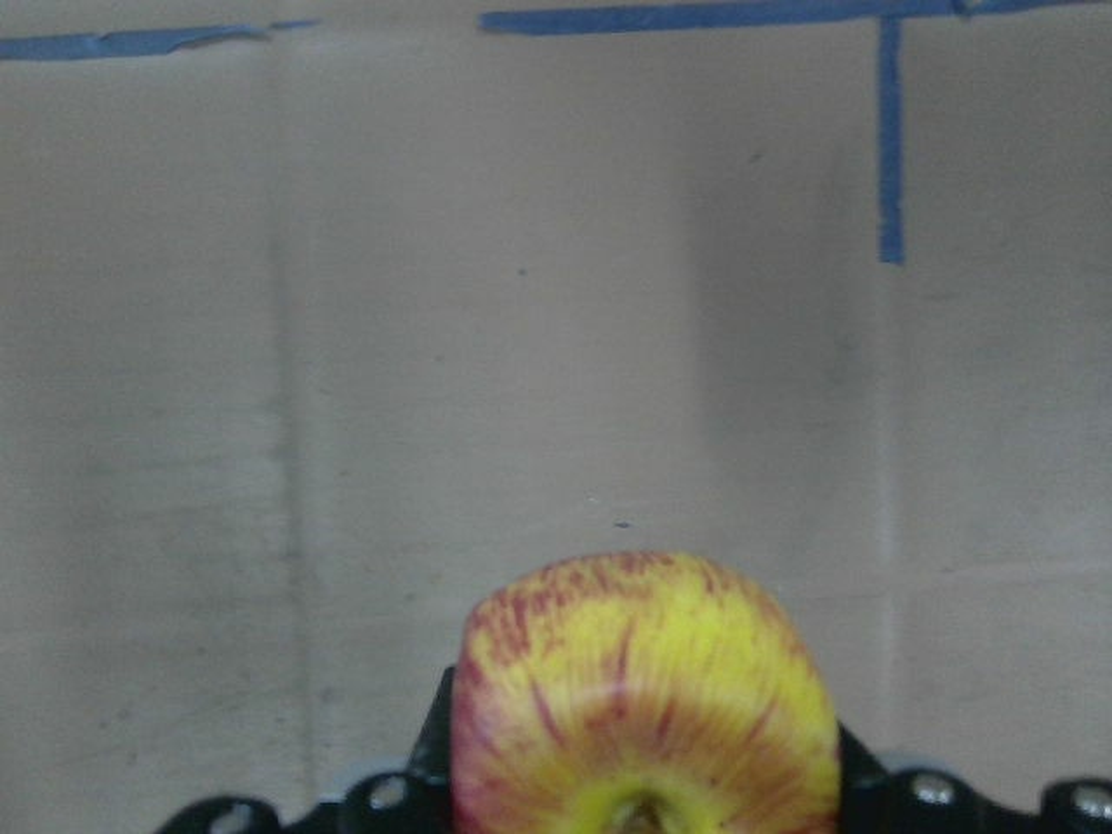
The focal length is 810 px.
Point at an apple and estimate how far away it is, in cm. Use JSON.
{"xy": [638, 694], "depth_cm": 11.9}
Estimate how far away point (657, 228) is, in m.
0.338
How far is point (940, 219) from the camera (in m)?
0.343
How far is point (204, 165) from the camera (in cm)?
32.7
